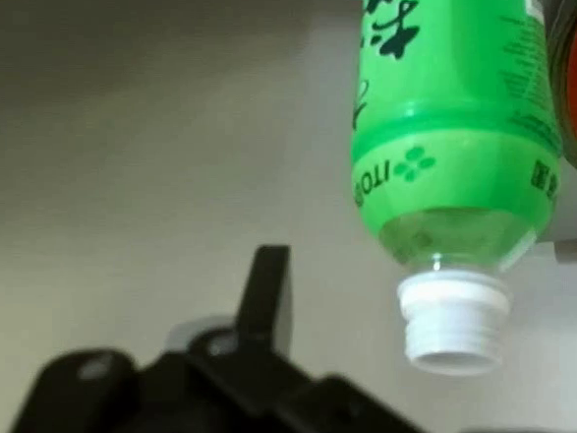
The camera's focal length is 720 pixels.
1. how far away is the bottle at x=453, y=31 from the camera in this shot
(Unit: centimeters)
Roughly 21.1 cm
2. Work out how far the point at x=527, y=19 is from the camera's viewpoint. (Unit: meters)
Roughly 0.218 m
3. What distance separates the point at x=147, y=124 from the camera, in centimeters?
Roughly 94.6 cm
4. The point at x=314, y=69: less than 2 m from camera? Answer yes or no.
Yes
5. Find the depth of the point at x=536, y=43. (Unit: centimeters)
Roughly 21.6 cm
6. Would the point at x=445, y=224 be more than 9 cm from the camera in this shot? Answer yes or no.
Yes
